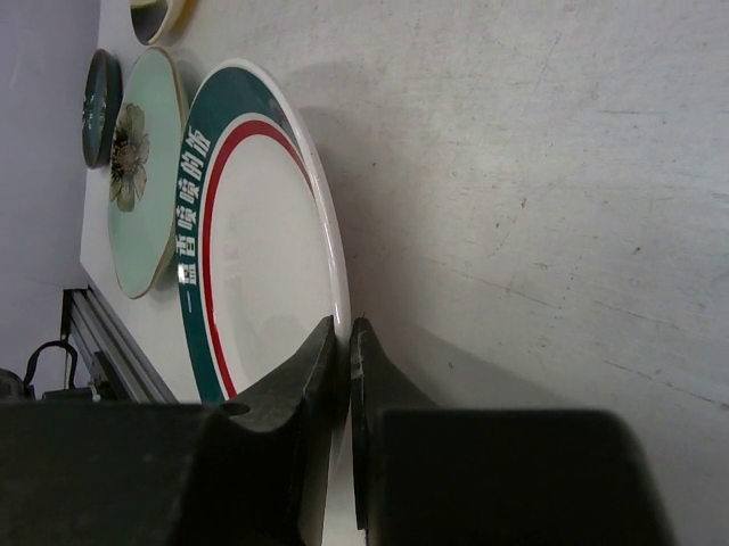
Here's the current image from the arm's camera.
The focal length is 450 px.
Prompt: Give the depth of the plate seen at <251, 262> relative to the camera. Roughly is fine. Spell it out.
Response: twenty-four centimetres

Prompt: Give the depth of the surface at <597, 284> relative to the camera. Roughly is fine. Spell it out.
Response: twelve centimetres

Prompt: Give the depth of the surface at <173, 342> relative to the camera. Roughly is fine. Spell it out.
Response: thirty-five centimetres

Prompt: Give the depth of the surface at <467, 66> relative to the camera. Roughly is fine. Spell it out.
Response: fifteen centimetres

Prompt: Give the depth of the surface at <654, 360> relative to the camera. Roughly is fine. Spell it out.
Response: eleven centimetres

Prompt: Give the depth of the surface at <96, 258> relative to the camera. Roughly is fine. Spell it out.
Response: fifty-eight centimetres

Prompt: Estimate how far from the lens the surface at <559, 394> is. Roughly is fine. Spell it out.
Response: twelve centimetres

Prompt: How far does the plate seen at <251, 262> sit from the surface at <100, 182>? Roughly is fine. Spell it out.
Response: forty-five centimetres

